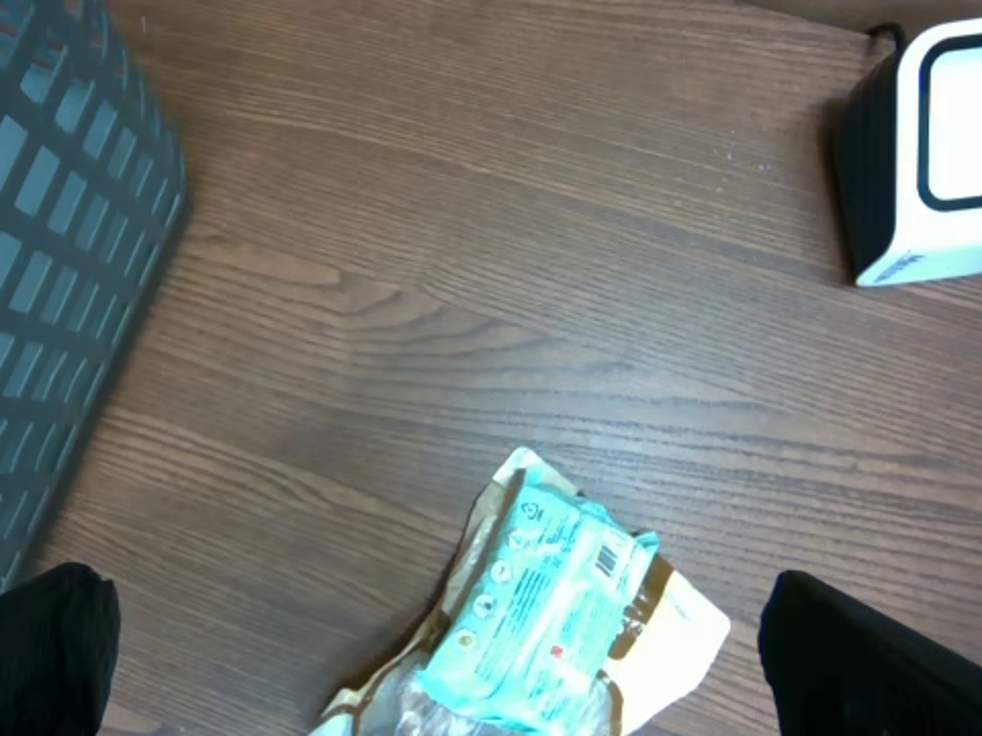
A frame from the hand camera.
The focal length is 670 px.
Can you tell me the distance from the gripper's fingers to the snack packet @ <571, 634> (centimeters)?

26.7

